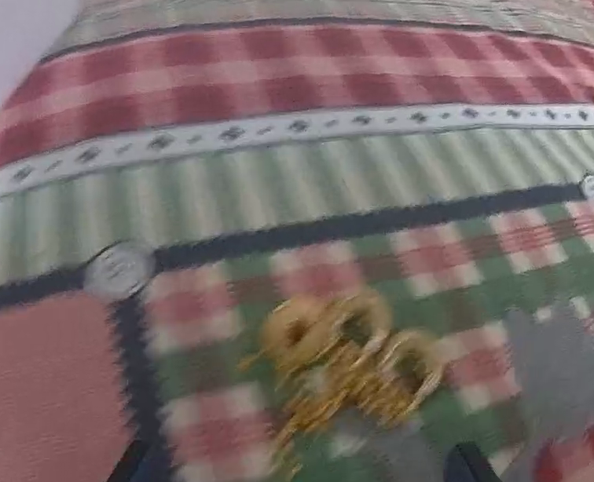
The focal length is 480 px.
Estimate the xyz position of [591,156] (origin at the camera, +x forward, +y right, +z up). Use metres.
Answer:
(0.252, 0.175, 0.058)

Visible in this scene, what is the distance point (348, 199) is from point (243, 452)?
0.111 m

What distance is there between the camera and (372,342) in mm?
166

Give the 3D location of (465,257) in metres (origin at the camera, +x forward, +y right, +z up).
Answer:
(0.193, 0.070, -0.006)

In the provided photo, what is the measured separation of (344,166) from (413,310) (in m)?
0.074

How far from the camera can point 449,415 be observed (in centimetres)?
15.2

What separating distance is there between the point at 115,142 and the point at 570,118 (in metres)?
0.265

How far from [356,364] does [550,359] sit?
81 mm

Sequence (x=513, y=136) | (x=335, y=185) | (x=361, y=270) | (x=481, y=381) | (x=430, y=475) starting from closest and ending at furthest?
(x=430, y=475) < (x=481, y=381) < (x=361, y=270) < (x=335, y=185) < (x=513, y=136)

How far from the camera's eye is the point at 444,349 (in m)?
0.167

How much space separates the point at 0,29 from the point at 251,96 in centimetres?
13.9

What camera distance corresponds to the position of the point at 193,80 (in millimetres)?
240

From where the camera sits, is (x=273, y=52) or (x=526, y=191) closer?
(x=526, y=191)

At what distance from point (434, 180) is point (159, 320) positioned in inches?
5.33

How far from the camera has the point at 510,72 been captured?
0.291 metres

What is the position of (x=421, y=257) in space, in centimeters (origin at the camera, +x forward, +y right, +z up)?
(19.0, 5.0, -0.6)

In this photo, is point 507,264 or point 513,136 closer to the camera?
point 507,264

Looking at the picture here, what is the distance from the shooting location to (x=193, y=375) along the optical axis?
0.152m

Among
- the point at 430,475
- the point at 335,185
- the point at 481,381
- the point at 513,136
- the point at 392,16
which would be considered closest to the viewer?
the point at 430,475

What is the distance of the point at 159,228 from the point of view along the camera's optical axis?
183 mm

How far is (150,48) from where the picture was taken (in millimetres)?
256

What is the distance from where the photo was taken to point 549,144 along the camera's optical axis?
249mm

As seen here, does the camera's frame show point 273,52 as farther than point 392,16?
No
